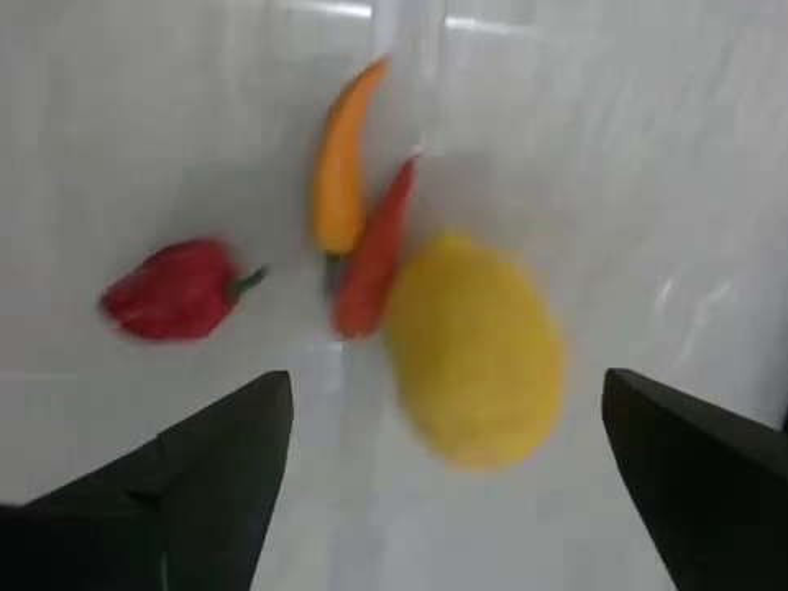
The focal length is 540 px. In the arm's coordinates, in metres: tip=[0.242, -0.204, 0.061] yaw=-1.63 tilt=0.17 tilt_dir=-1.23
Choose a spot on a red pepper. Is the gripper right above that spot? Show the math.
Red pepper: pixel (378, 248)
Where the gripper would land: (406, 319)
Gap right in the image ~ -0.005 m
Gap up in the image ~ 0.017 m
Image right, in the arm's axes = (cos(yaw), sin(yaw)) = (cos(-1.63), sin(-1.63)) = (-0.059, -0.998)
Image up, in the arm's axes = (-sin(yaw), cos(yaw)) = (0.998, -0.059)
Move = gap right * image right + gap up * image up = -0.005 * (-0.059, -0.998) + 0.017 * (0.998, -0.059) = (0.017, 0.004) m
Target = tip + move = (0.242, -0.204) + (0.017, 0.004) = (0.259, -0.200) m
Distance to move = sqrt(0.017**2 + 0.004**2) = 0.017 m
Lined up (within 0.02 m)? 0.017 < 0.02, so yes
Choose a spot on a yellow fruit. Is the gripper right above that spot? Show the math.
Yellow fruit: pixel (478, 348)
Where the gripper would land: (406, 319)
Gap right in the image ~ 0.018 m
Gap up in the image ~ -0.005 m
Image right, in the arm's axes = (cos(yaw), sin(yaw)) = (cos(-1.63), sin(-1.63)) = (-0.059, -0.998)
Image up, in the arm's axes = (-sin(yaw), cos(yaw)) = (0.998, -0.059)
Move = gap right * image right + gap up * image up = 0.018 * (-0.059, -0.998) + (-0.005) * (0.998, -0.059) = (-0.006, -0.018) m
Target = tip + move = (0.242, -0.204) + (-0.006, -0.018) = (0.236, -0.222) m
Distance to move = sqrt((-0.006)**2 + (-0.018)**2) = 0.019 m
Lined up (within 0.02 m)? 0.019 < 0.02, so yes
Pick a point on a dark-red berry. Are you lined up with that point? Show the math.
Dark-red berry: pixel (171, 288)
Where the gripper would land: (406, 319)
Gap right in the image ~ -0.065 m
Gap up in the image ~ 0.008 m
Image right, in the arm's axes = (cos(yaw), sin(yaw)) = (cos(-1.63), sin(-1.63)) = (-0.059, -0.998)
Image up, in the arm's axes = (-sin(yaw), cos(yaw)) = (0.998, -0.059)
Move = gap right * image right + gap up * image up = -0.065 * (-0.059, -0.998) + 0.008 * (0.998, -0.059) = (0.012, 0.064) m
Target = tip + move = (0.242, -0.204) + (0.012, 0.064) = (0.254, -0.140) m
Distance to move = sqrt(0.012**2 + 0.064**2) = 0.065 m
Lined up (within 0.02 m)? 0.065 >= 0.02, so no
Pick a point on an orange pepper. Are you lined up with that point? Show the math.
Orange pepper: pixel (339, 156)
Where the gripper would land: (406, 319)
Gap right in the image ~ -0.017 m
Gap up in the image ~ 0.044 m
Image right, in the arm's axes = (cos(yaw), sin(yaw)) = (cos(-1.63), sin(-1.63)) = (-0.059, -0.998)
Image up, in the arm's axes = (-sin(yaw), cos(yaw)) = (0.998, -0.059)
Move = gap right * image right + gap up * image up = -0.017 * (-0.059, -0.998) + 0.044 * (0.998, -0.059) = (0.045, 0.014) m
Target = tip + move = (0.242, -0.204) + (0.045, 0.014) = (0.287, -0.190) m
Distance to move = sqrt(0.045**2 + 0.014**2) = 0.047 m
Lined up (within 0.02 m)? 0.047 >= 0.02, so no
